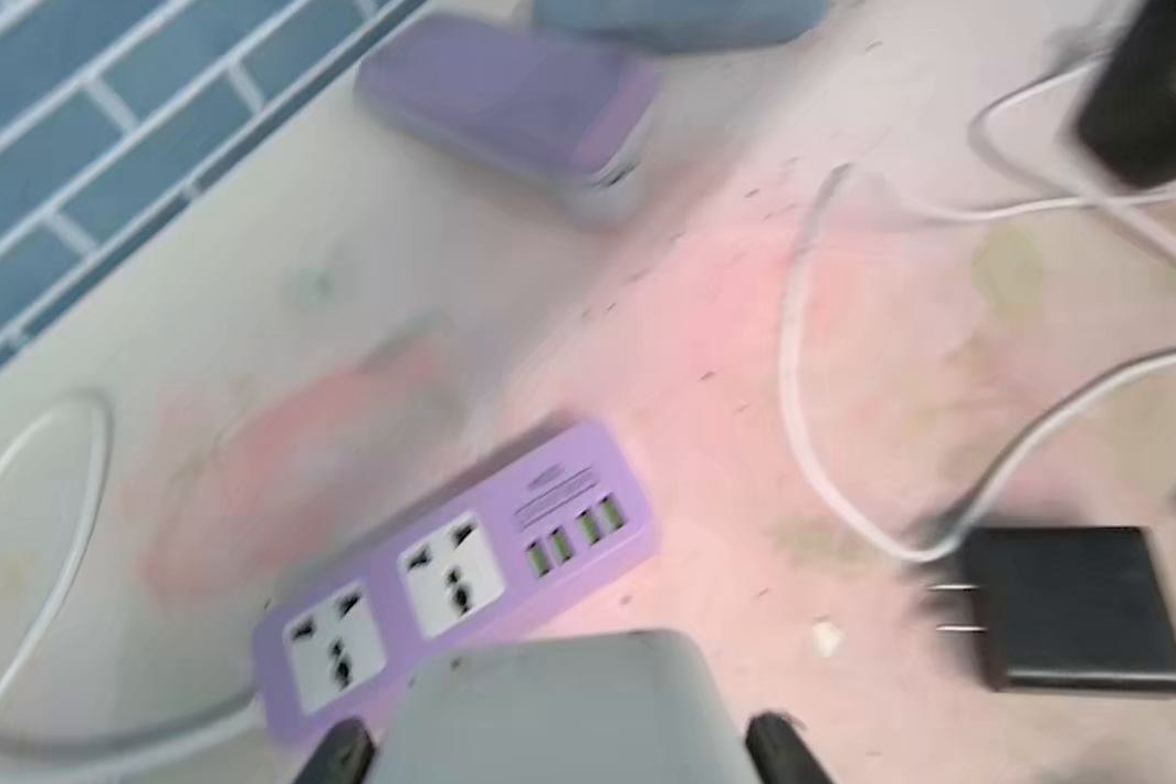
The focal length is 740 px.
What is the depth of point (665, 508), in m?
0.297
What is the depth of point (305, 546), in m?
0.322
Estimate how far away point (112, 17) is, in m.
0.366
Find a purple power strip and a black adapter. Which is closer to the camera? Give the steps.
Purple power strip: pixel (483, 565), depth ≈ 27.4 cm
Black adapter: pixel (1072, 620), depth ≈ 23.0 cm
Comparison: 23.0 < 27.4
Answer: black adapter
